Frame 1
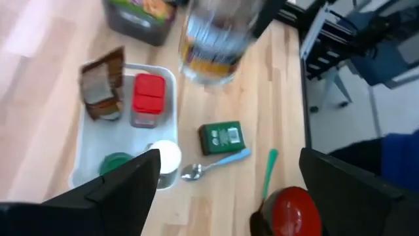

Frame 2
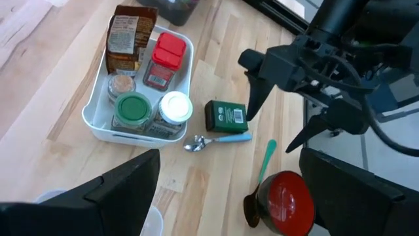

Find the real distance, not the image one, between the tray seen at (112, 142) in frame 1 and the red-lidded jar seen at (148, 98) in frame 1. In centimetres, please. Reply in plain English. Straight line: 11.0 cm.
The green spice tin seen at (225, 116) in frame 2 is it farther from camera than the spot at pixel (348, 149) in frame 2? no
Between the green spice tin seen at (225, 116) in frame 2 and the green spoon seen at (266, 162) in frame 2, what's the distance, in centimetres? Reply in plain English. Estimated: 14.1 cm.
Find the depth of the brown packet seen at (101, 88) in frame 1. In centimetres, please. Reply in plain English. I'd say 31.8 cm.
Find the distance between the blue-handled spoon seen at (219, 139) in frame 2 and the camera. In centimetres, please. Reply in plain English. Depth: 41.2 cm.
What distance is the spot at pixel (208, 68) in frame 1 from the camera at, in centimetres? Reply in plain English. It's 11.9 cm away.
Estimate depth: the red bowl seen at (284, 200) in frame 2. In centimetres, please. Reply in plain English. The camera is 40.7 cm from the red bowl seen at (284, 200) in frame 2.
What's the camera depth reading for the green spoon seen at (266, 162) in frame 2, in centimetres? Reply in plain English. It's about 46.0 cm away.
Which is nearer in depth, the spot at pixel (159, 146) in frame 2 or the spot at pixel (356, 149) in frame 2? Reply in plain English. The spot at pixel (159, 146) in frame 2, by the look of it.
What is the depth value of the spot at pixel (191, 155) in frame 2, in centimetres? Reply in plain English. 39.2 cm from the camera.
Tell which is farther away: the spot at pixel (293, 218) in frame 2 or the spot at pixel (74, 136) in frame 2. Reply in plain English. The spot at pixel (293, 218) in frame 2.
